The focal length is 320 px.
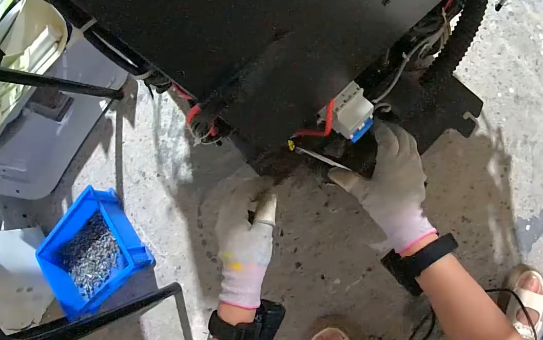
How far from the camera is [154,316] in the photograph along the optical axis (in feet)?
2.026

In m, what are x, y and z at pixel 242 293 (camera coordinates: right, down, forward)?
(-0.034, 0.134, 0.325)

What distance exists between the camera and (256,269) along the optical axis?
331 mm

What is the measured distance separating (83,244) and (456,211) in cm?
82.4

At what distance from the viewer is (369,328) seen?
53.3 centimetres

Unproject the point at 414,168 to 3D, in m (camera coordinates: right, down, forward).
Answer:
(0.163, 0.000, 0.337)

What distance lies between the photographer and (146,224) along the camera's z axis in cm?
64.2

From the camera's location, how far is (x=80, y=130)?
0.700m

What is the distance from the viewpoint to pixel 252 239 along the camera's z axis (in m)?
0.331

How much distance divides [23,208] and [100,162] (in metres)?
0.340

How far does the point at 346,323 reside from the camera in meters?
0.548

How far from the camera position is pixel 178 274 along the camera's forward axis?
618mm

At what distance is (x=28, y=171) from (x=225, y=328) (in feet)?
2.438

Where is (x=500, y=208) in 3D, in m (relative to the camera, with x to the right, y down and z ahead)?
(0.445, 0.085, 0.503)

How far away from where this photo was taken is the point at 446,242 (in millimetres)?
318
